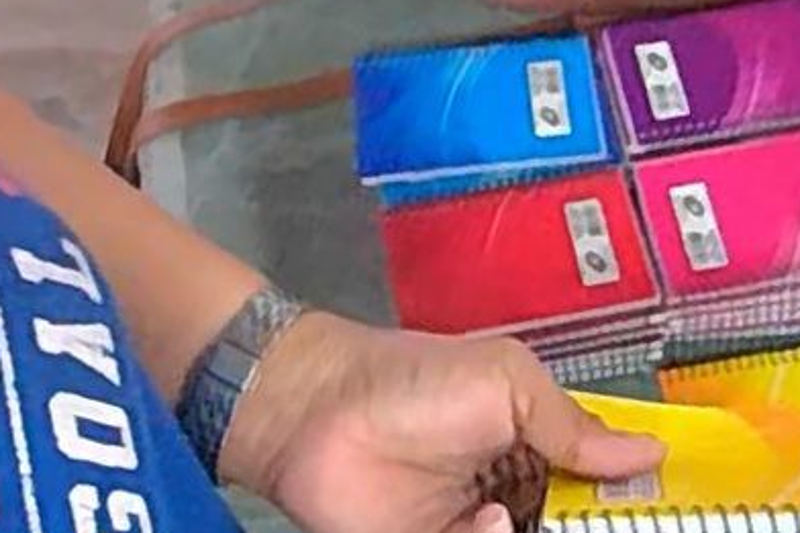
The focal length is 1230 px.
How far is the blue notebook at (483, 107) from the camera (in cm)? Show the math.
Opposite edges: (352, 131), (603, 100)
Actual span ~ 13.9 cm
Span in pixels = sqrt((603 - 352)**2 + (131 - 100)**2) = 253 px
Distance from the camera = focal length * actual span / span in pixels = 1230 * 13.9 / 253 = 67.6 cm
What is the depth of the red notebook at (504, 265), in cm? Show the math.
Opposite edges: (387, 286), (645, 242)
Actual span ~ 13.7 cm
Span in pixels = sqrt((645 - 387)**2 + (286 - 242)**2) = 262 px
Distance from the camera = focal length * actual span / span in pixels = 1230 * 13.7 / 262 = 64.3 cm
